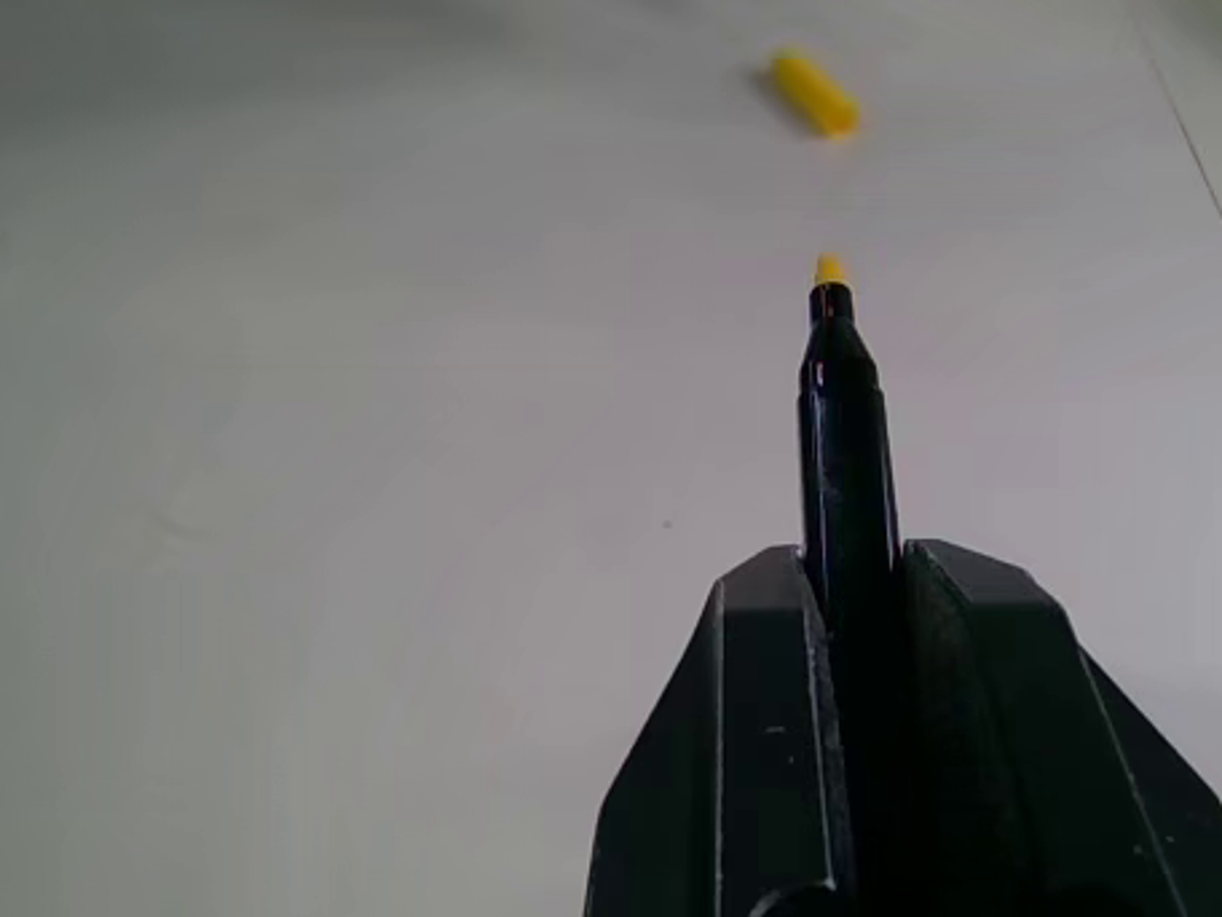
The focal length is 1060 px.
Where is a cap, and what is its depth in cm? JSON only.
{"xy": [810, 89], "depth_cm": 35.5}
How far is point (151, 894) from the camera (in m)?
0.18
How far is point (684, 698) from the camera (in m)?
0.07
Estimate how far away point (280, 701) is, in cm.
20.4
